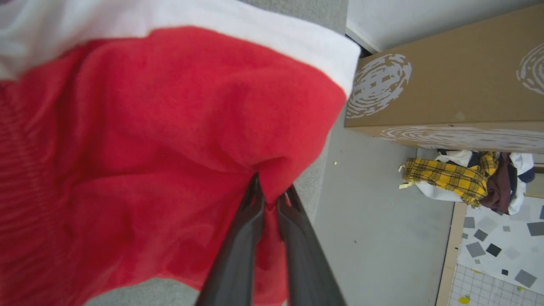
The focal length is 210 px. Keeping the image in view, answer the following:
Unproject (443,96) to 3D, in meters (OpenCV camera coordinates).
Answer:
(0.473, -0.151, 0.561)

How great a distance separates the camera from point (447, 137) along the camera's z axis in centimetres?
68.7

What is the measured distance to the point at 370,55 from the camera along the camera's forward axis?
817 mm

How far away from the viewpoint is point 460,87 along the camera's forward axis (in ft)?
1.74

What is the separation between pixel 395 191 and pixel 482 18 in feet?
2.28

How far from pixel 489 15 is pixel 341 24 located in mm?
652

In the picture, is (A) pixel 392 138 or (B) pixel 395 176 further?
(B) pixel 395 176

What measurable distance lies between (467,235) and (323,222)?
3.889ft

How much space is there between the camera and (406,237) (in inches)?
41.01

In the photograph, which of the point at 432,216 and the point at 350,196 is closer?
the point at 350,196

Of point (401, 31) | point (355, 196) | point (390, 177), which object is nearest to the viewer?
point (401, 31)

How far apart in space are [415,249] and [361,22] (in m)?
1.15

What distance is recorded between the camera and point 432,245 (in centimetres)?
120.9

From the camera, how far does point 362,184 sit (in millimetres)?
853

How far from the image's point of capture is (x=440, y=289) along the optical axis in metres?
1.28

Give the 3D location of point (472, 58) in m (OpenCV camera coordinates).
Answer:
(0.520, -0.240, 0.515)

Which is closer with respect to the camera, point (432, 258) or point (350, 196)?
point (350, 196)

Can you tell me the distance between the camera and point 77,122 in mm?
99

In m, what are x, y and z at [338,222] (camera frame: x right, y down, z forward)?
(0.248, 0.259, 0.758)

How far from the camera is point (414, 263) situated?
3.628 feet

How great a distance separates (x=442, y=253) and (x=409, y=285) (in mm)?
429

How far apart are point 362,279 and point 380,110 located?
2.218 feet

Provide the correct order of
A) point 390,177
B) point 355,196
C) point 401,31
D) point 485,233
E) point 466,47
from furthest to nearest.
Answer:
point 485,233 > point 390,177 > point 355,196 > point 401,31 > point 466,47
